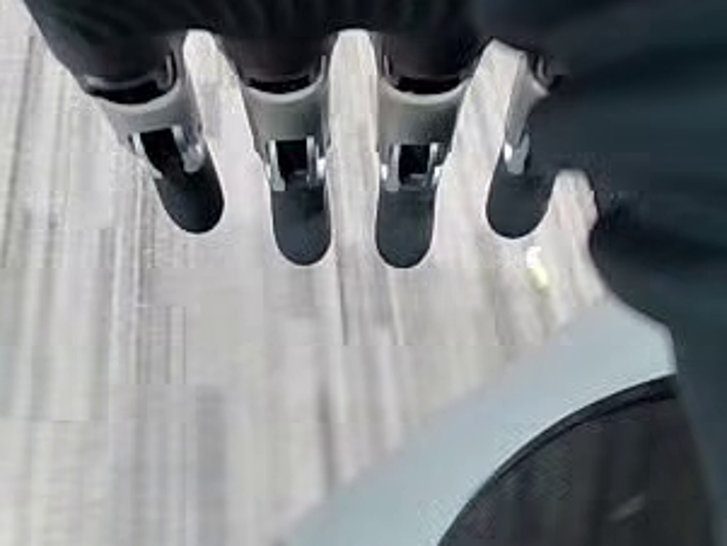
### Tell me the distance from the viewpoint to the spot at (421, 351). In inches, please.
It's roughly 30.7 in from the lens.

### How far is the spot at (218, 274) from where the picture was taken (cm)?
Close to 72.9 cm.

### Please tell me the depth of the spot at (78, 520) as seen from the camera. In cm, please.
That's 56.0 cm.

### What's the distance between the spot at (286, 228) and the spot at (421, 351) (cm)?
Somewhere around 60.1 cm.

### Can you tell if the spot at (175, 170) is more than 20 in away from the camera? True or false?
false

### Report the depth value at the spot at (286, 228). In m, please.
The depth is 0.192 m.

